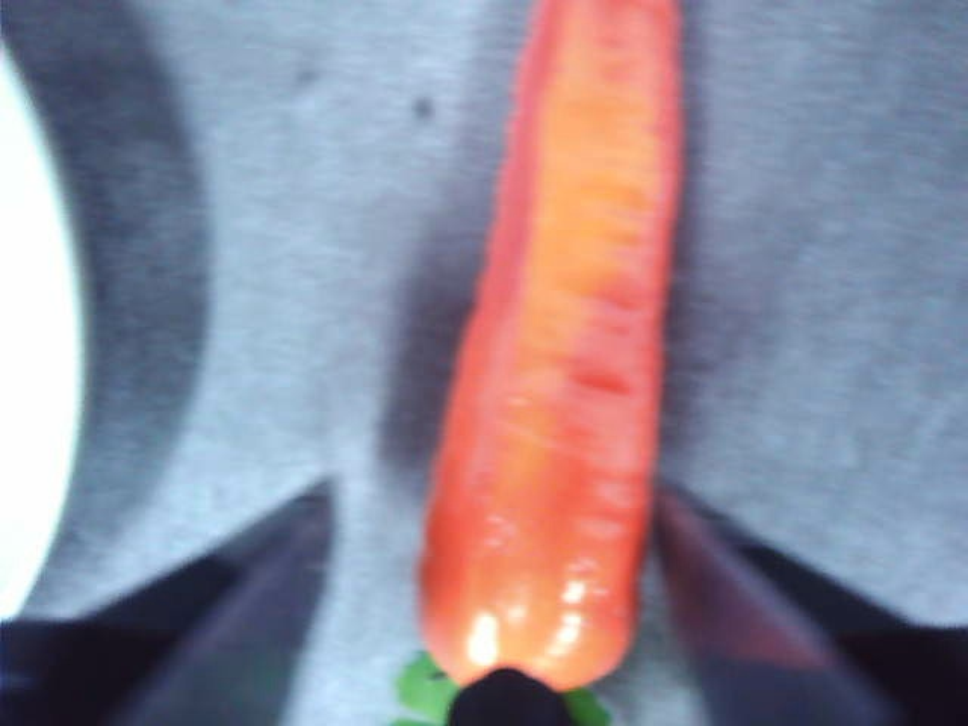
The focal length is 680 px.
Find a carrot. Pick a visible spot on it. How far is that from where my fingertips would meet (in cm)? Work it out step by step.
Where the fingertips would meet: pixel (495, 492), depth ≈ 13.4 cm
Carrot: pixel (546, 457), depth ≈ 10.7 cm
Forward = object depth - fingertip depth = 10.7 - 13.4 = -2.7 cm
Right of the fingertips ≈ 0.8 cm
Down from the fingertips ≈ -1.1 cm
Straight-line distance = √(forward² + right² + down²) = √((-2.7)² + 0.8² + (-1.1)²) = 3.0 cm
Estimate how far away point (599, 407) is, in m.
0.11
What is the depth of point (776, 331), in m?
0.13
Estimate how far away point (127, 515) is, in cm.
15.4
